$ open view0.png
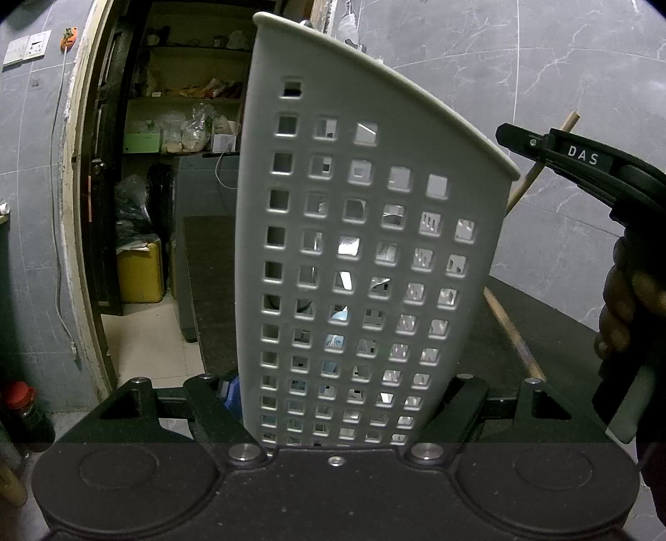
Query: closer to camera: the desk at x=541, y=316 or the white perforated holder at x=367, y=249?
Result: white perforated holder
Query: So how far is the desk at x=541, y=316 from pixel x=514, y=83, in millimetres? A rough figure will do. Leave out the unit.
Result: 396
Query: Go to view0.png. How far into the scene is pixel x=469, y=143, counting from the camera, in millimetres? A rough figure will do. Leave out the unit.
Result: 67
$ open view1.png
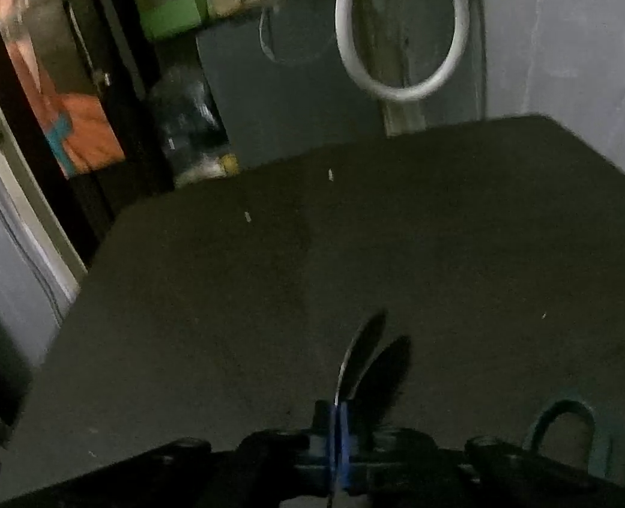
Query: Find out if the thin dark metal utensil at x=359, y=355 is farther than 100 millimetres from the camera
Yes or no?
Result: Yes.
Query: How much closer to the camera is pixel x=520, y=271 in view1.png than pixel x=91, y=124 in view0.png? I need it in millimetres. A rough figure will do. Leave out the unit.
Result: 376
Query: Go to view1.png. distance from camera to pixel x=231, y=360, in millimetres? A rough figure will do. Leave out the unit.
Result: 234
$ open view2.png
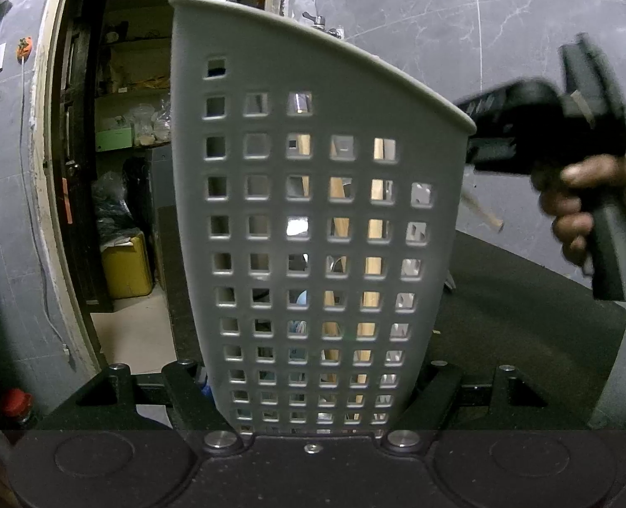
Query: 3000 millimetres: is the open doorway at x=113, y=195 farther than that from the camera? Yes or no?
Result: No.
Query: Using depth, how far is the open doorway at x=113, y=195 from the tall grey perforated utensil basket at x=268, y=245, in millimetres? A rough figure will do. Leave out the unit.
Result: 1739
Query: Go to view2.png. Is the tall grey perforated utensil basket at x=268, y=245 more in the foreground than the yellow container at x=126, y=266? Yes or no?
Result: Yes.
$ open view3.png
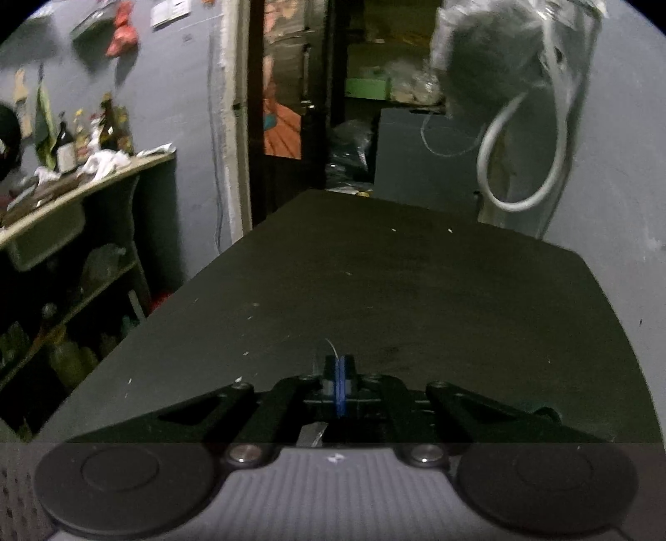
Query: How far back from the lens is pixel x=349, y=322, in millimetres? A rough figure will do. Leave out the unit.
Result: 244
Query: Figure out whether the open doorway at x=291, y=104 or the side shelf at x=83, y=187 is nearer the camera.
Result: side shelf
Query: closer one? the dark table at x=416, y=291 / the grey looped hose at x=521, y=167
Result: dark table
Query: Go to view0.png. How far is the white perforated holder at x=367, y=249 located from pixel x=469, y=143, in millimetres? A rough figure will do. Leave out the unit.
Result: 39
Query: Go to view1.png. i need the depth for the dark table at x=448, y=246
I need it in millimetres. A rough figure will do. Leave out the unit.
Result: 264
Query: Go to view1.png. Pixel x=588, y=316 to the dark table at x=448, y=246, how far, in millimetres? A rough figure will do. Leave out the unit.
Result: 98
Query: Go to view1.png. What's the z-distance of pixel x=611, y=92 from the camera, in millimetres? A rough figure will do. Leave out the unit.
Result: 283
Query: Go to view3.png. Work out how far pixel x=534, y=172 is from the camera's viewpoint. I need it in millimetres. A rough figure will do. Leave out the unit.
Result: 514
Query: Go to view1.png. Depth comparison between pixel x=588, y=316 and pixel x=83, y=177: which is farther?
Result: pixel x=83, y=177
